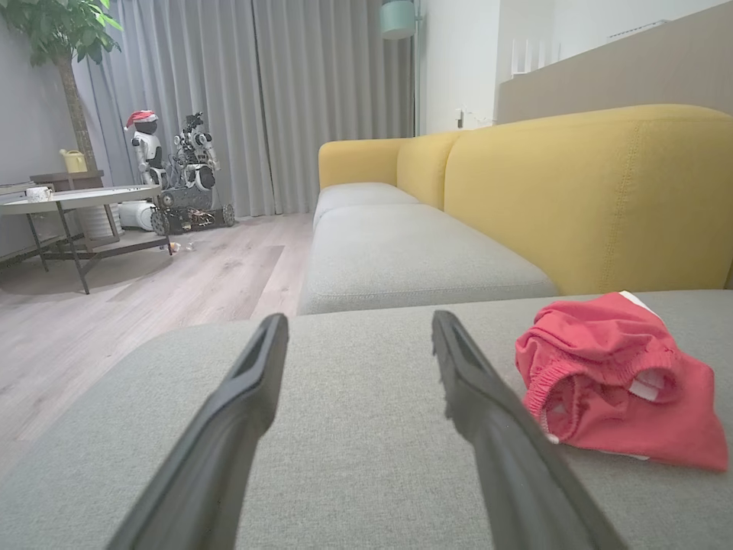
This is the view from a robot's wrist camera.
Operator: Could you tell me the width of the cloth at (620,390)? In metres, please. Leave out the unit.
Robot: 0.155
Operator: I want the one farther from the camera, the cloth at (620,390) or the sofa seat at (399,257).
Robot: sofa seat
Operator: What's the camera depth reading for the yellow backrest at (606,189)? In metres, please. Leave out the unit.
Robot: 0.710
